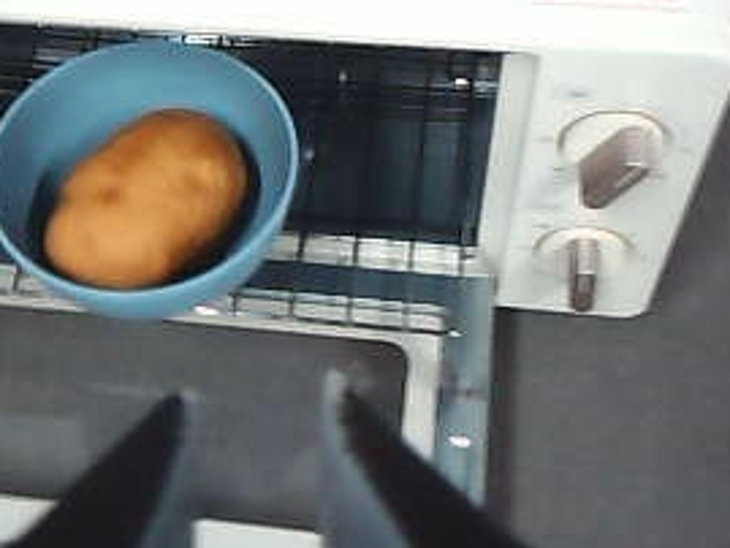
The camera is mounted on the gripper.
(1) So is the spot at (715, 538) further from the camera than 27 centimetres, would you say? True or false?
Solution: True.
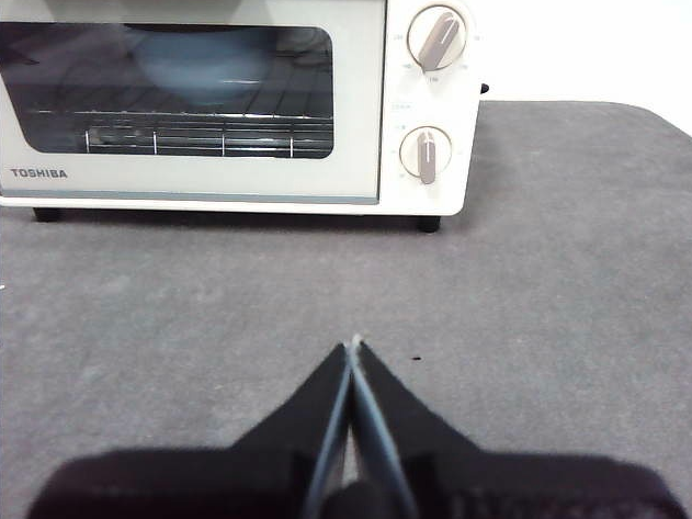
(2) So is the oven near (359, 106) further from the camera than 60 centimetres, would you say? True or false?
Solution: False.
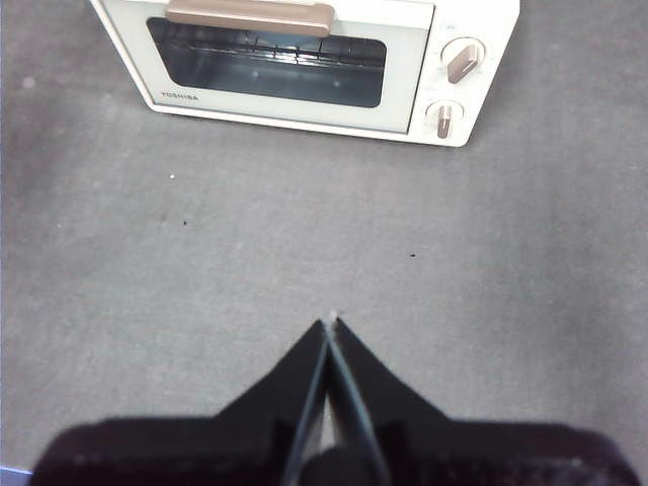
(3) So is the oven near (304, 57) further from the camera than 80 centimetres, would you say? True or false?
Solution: False.
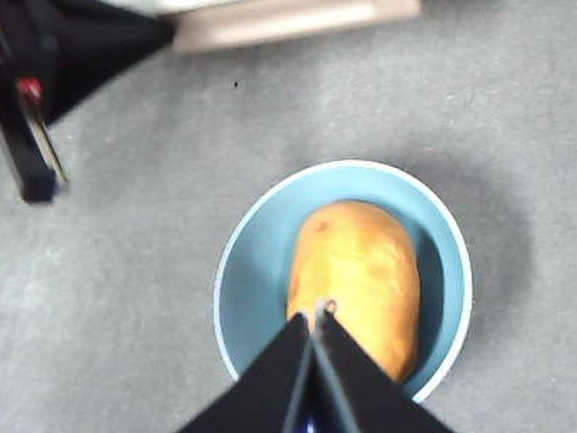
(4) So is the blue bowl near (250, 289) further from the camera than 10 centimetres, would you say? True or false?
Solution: True.
